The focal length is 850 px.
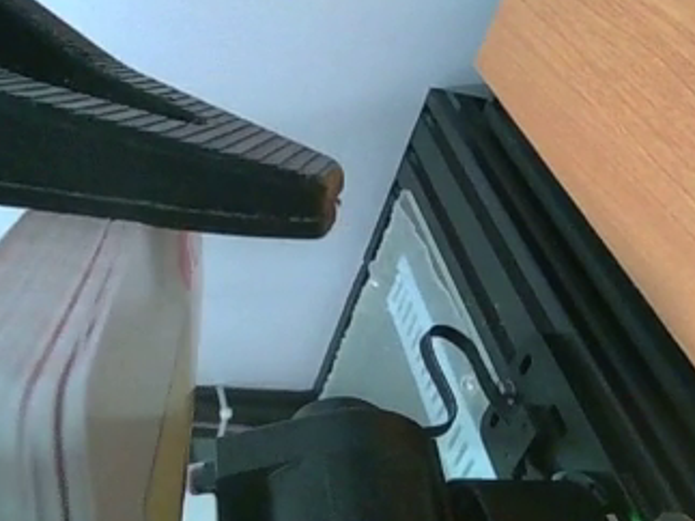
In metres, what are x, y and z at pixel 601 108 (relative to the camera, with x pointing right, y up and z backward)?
(0.107, 0.064, -0.355)

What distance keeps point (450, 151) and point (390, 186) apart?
77mm

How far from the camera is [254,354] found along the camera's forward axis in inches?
25.12

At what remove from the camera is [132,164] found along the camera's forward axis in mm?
73

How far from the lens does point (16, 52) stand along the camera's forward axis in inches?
4.03

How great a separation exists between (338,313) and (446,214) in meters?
0.168

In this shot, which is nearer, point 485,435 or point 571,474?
point 571,474

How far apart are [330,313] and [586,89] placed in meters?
0.310

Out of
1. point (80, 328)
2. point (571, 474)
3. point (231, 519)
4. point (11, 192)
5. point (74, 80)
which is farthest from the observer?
point (571, 474)

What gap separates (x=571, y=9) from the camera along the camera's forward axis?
0.384 metres

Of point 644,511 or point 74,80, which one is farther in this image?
point 644,511

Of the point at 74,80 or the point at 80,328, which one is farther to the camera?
the point at 74,80

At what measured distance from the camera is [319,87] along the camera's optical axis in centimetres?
50.7

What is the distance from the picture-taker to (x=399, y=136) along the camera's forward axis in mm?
544

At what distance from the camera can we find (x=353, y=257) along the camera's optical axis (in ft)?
1.968

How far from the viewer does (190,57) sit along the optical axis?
47.5cm

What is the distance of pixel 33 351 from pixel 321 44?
46.2 centimetres

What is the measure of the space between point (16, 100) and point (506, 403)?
336 mm

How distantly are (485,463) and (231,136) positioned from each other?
0.348 meters

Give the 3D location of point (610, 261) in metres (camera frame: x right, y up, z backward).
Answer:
(0.112, 0.000, -0.359)

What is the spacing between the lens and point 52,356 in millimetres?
47

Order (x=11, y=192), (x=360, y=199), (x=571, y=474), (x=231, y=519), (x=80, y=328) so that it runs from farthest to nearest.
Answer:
1. (x=360, y=199)
2. (x=571, y=474)
3. (x=231, y=519)
4. (x=11, y=192)
5. (x=80, y=328)

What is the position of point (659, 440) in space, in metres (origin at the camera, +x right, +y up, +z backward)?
(0.118, -0.068, -0.318)
